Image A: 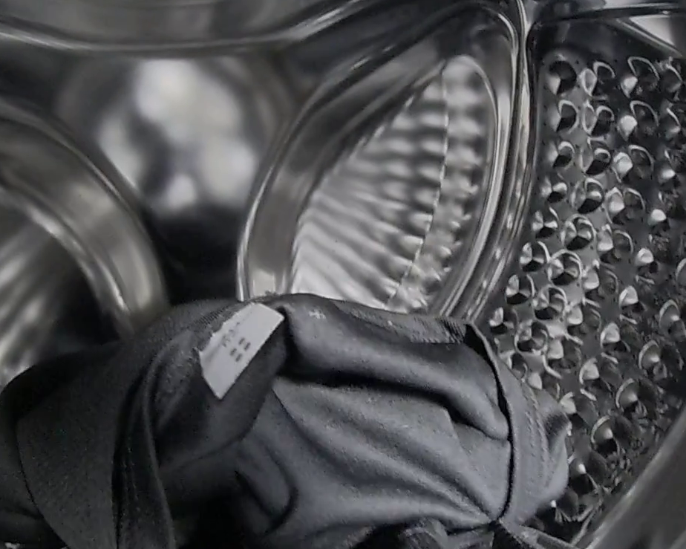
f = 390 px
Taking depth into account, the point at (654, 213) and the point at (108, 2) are 12.1 inches apart.
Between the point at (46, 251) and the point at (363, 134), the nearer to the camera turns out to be the point at (46, 251).
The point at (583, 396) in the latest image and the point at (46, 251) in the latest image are 13.0 inches apart.
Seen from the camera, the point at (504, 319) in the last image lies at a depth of 11.9 inches.
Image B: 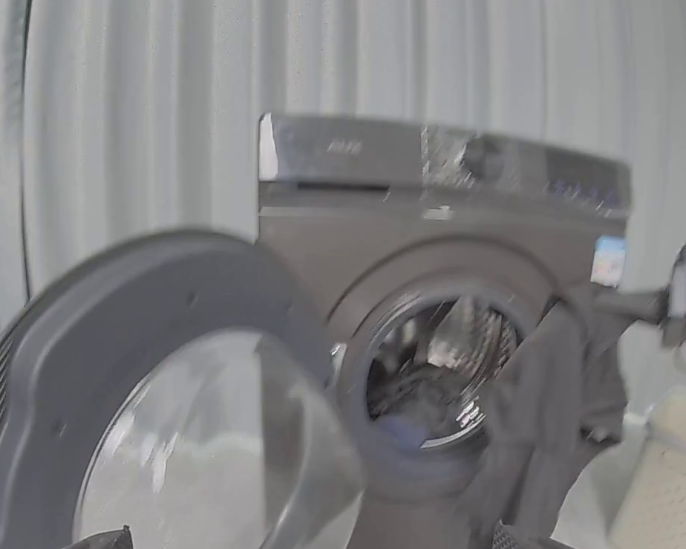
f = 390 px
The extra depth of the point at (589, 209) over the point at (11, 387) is 15.1 inches.
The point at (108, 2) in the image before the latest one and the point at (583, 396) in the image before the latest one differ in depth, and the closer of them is the point at (108, 2) in the image before the latest one.
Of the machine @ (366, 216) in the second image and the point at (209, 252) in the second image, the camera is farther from the machine @ (366, 216) in the second image.
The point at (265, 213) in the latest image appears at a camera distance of 19.6 inches.
